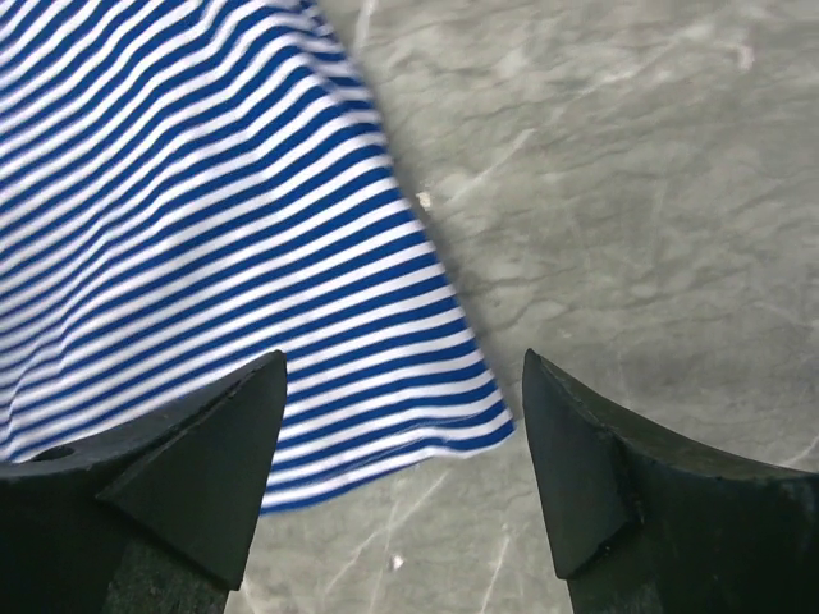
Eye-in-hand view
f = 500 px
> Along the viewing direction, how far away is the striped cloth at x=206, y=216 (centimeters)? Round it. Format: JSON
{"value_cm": 24}
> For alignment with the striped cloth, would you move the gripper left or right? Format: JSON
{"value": "left"}
